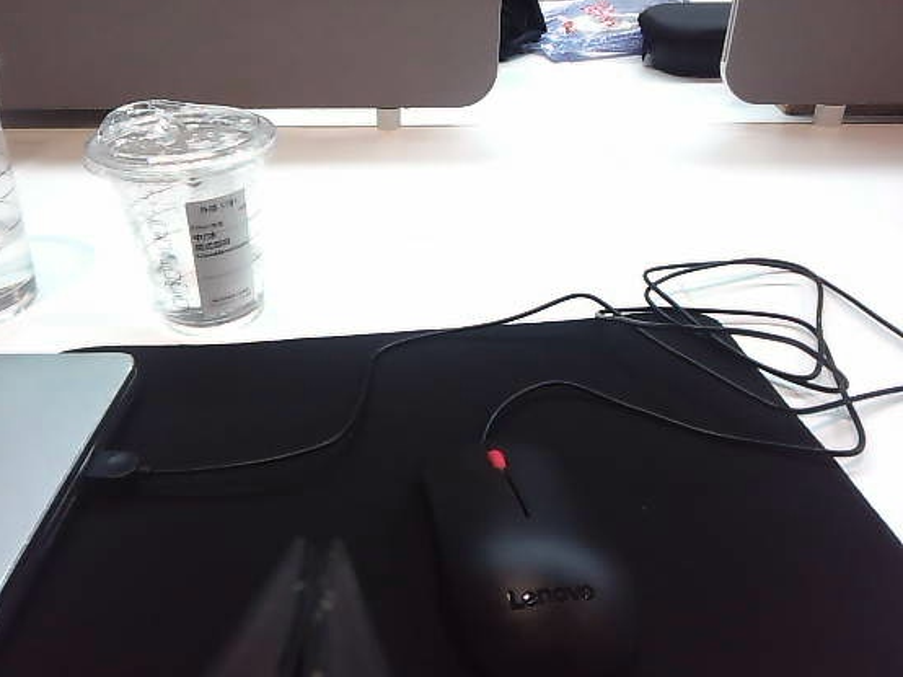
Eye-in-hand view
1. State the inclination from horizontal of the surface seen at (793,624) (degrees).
1°
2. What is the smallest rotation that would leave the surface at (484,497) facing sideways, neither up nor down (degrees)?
79°
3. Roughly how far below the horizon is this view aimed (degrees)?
34°
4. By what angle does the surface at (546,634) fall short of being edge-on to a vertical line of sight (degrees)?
58°
